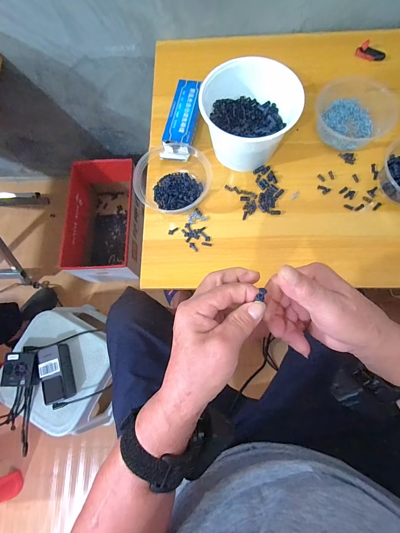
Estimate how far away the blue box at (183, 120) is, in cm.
54.5
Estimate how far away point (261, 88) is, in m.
0.427
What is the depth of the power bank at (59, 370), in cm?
65.2
